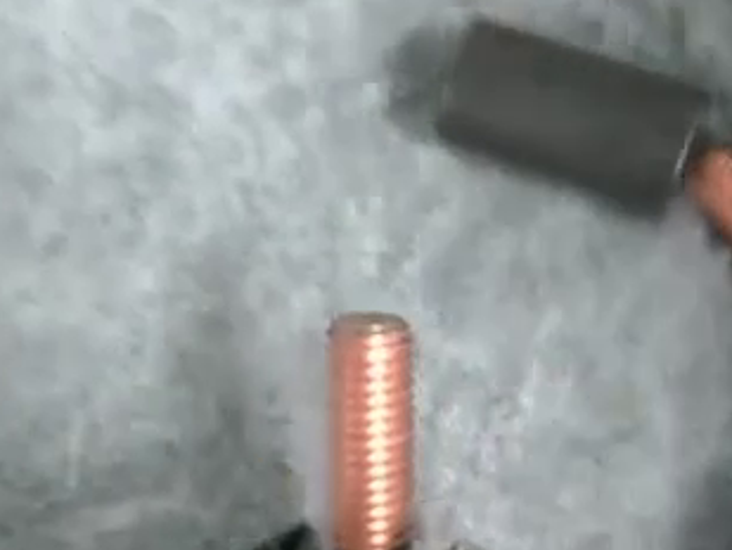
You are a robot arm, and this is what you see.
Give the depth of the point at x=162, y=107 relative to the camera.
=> About 16.8 cm.
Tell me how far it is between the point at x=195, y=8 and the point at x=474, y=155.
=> About 4.9 cm.
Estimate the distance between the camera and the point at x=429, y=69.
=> About 16.0 cm.
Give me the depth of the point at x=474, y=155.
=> About 15.6 cm.
